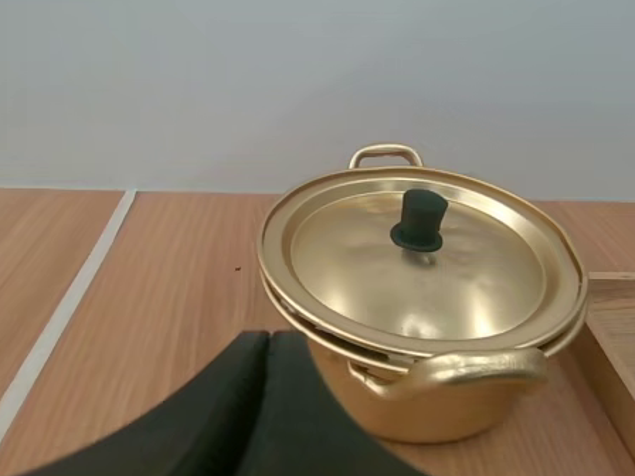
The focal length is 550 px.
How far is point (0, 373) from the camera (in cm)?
29.9
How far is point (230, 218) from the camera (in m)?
0.455
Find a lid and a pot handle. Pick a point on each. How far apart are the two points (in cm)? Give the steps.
Lid: pixel (414, 261), depth ≈ 27.4 cm
Pot handle: pixel (525, 367), depth ≈ 19.8 cm
Difference in the image plane ≈ 4.3 cm
Depth difference = 27.4 - 19.8 = 7.6 cm
Total distance = √(difference in the image plane² + depth difference²) = √(4.3² + 7.6²) = 8.7 cm
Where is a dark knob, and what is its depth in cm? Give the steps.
Pixel: (424, 208)
Edge pixels: (414, 249), (423, 190)
Apparent span = √((423 - 414)² + (249 - 190)²) = 60 px
True span ≈ 3.1 cm
Depth = focal length × true span / apparent span = 550 × 3.1 / 60 = 28.4 cm
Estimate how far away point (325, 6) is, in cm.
41.8
